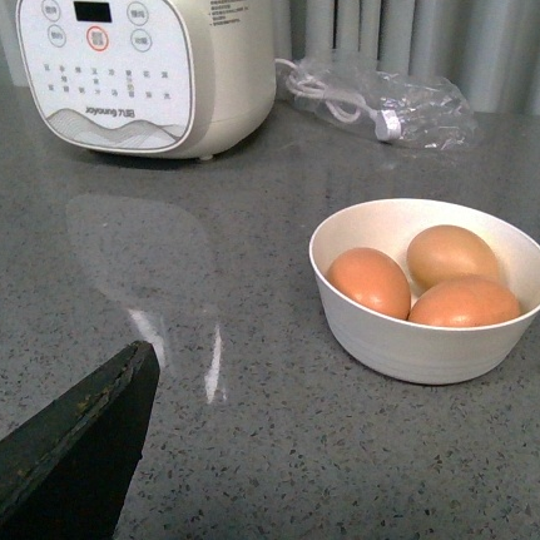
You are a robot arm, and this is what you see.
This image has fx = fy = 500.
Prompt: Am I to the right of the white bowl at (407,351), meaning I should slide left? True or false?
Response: false

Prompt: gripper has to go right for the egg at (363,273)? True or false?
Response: true

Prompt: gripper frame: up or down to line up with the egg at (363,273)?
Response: To aim directly at the egg at (363,273), the end effector must shift, in its own frame, down.

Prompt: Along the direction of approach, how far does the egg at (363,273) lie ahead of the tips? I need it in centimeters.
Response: Roughly 12.8 centimeters.

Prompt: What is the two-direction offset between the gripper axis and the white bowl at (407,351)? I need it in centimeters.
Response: Move the gripper 3.4 centimeters to the right and 7.7 centimeters down.

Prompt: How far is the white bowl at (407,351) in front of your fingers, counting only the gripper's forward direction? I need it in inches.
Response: It's 3.4 inches.

